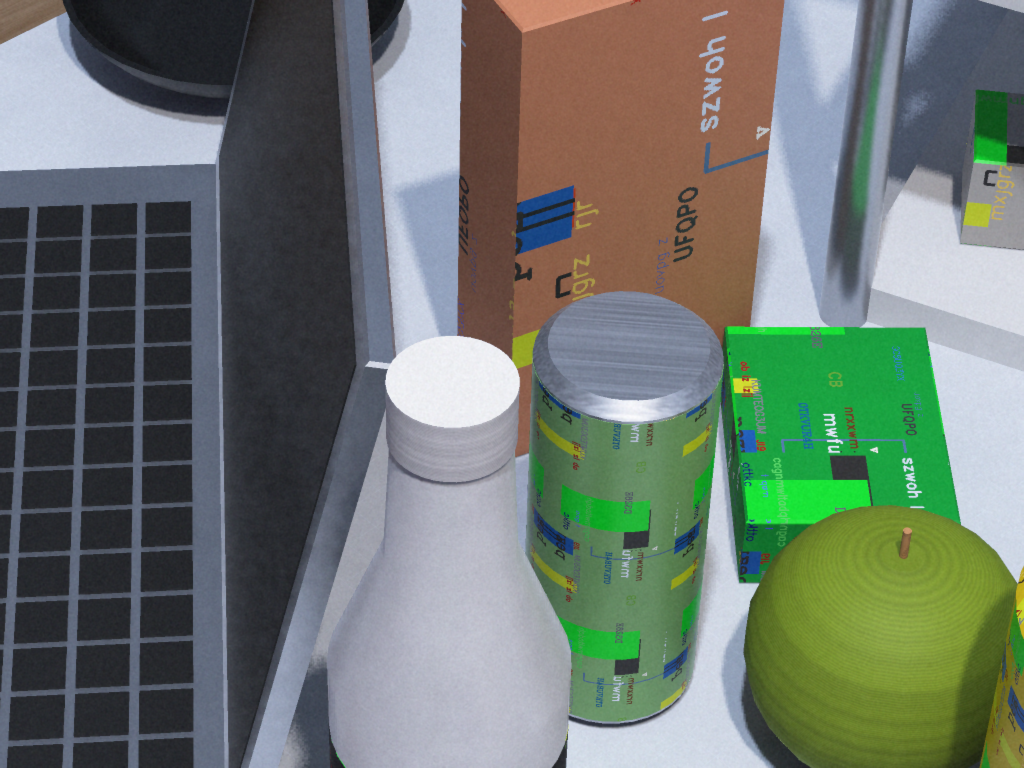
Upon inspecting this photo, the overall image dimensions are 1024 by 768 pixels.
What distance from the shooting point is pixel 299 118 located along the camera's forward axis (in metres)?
0.86

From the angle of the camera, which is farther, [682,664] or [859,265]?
[859,265]

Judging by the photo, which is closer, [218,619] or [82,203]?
[218,619]

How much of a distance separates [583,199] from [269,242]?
0.10 metres

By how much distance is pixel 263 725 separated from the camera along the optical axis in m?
0.79

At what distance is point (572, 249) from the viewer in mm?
909

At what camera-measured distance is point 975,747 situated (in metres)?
0.83

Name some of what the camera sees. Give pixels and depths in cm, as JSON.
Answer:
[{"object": "box", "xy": [827, 430], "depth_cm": 93.2}]

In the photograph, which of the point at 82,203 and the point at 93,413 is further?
the point at 82,203

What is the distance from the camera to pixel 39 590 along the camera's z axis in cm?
89.4

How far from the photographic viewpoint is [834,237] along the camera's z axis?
98.6cm

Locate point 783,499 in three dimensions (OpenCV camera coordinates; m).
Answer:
(0.085, 0.036, 0.909)

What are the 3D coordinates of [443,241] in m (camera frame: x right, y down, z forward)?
(-0.025, -0.051, 1.040)

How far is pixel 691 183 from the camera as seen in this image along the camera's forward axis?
36.04 inches

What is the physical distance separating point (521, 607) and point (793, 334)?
0.30m

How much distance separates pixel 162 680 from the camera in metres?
0.87

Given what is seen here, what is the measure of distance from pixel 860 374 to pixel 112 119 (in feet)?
1.02

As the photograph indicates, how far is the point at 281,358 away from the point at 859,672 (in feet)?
0.61
